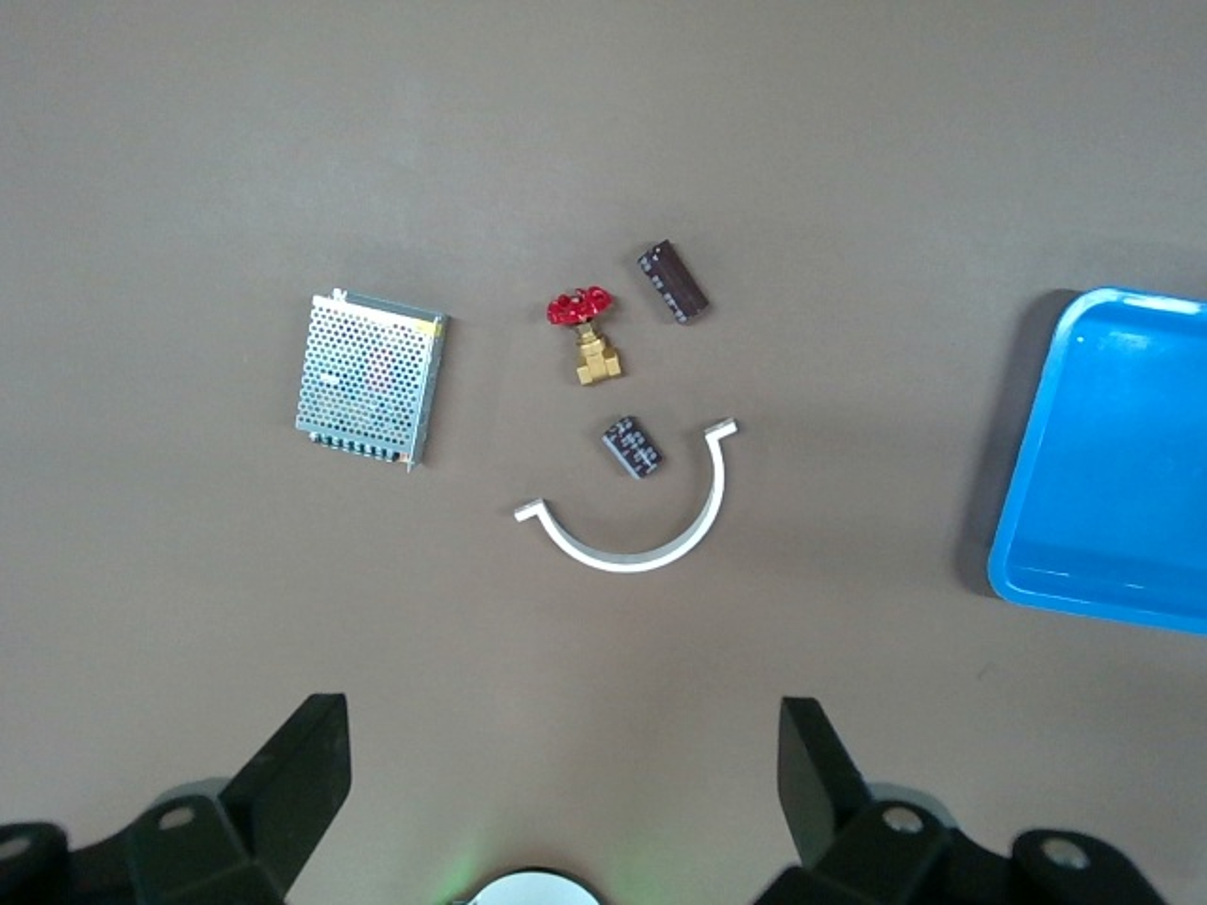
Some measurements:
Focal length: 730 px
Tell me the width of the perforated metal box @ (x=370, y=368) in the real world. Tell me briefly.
Around 10.5 centimetres across.

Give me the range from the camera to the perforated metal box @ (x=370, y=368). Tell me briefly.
Somewhere near 59.0 centimetres.

